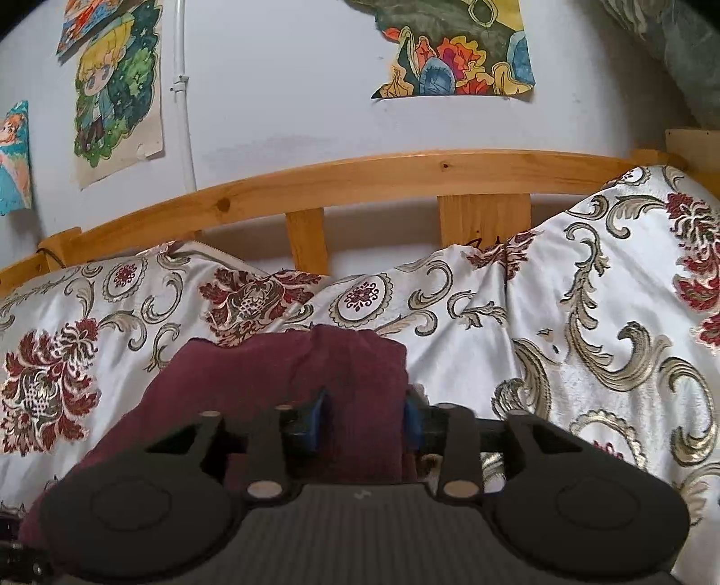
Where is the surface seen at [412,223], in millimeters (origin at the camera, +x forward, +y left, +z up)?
(414, -62, 115)

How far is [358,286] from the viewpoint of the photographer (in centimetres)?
36.7

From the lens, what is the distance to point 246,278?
42.9cm

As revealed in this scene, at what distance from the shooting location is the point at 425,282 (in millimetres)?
344

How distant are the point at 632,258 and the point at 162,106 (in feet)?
2.211

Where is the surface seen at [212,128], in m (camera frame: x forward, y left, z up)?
(0.426, 0.236, 0.288)

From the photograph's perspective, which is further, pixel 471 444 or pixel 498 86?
pixel 498 86

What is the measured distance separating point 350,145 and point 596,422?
42.9 cm

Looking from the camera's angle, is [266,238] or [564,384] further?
[266,238]

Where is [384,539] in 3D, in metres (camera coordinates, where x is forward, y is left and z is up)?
(0.047, -0.003, -0.038)

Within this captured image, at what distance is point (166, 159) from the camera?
446mm

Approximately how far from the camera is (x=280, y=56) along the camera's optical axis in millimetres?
375

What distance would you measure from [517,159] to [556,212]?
0.090m

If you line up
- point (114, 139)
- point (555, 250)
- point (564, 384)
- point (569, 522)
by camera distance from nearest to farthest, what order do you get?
point (569, 522) < point (564, 384) < point (555, 250) < point (114, 139)

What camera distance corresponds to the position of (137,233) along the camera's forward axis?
43.0cm

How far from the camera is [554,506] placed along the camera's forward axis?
49 mm

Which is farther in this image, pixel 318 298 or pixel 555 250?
pixel 318 298

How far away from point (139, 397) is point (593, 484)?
0.362m

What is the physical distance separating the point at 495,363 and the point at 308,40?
1.598 ft

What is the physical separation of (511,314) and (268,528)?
9.83 inches

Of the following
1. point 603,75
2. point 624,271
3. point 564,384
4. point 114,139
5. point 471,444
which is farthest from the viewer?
point 114,139

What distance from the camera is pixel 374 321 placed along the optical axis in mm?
322

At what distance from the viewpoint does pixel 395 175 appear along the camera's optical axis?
1.217 feet
